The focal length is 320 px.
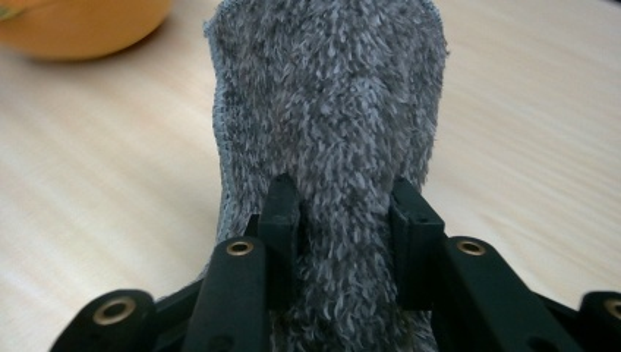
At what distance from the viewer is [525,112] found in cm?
25.4

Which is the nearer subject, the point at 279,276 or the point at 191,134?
the point at 279,276

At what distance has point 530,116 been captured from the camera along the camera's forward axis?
253mm

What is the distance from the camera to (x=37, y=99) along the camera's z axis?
0.217 metres

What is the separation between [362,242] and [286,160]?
3.1cm

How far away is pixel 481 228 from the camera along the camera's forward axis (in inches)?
7.87

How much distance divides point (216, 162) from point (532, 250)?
20.6cm

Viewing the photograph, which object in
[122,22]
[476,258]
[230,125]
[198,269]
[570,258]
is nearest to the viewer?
[476,258]

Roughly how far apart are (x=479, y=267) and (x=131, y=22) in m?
0.284

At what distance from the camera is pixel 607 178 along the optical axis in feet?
0.752

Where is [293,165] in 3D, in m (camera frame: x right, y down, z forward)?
(-0.004, -0.003, 0.086)

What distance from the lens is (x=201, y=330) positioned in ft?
0.155

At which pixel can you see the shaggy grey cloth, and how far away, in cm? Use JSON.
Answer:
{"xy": [330, 96], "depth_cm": 8.2}

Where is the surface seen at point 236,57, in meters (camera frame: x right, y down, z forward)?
(-0.027, -0.043, 0.116)

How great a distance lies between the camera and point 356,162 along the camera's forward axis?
78mm

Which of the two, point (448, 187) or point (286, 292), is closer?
point (286, 292)

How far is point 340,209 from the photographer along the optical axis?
0.077m

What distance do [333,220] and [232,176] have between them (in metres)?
0.044
